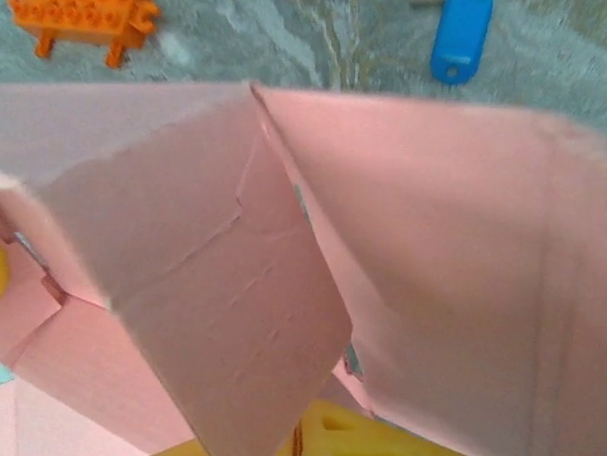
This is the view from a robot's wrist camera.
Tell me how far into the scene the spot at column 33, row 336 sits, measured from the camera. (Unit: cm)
About 19.7 centimetres.
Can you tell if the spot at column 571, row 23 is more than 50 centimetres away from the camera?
No.
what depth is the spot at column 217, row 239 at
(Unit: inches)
About 2.6 inches.
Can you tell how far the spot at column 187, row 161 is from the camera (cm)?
About 6.1 centimetres.
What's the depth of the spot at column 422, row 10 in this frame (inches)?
About 9.8 inches.
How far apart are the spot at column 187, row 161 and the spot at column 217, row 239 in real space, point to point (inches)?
About 0.4 inches.
